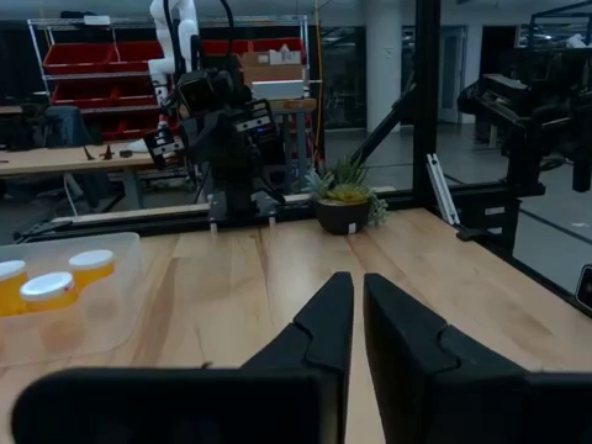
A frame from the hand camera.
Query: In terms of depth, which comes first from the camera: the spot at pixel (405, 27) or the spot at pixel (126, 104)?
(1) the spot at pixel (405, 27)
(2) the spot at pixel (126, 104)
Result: 2
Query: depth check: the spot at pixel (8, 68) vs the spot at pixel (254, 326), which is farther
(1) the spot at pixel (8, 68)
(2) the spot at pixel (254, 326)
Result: 1
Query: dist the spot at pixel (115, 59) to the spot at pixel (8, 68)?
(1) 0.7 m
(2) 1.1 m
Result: 2
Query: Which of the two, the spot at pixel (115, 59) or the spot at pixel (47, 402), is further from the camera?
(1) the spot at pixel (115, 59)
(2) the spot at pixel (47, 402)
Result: 1
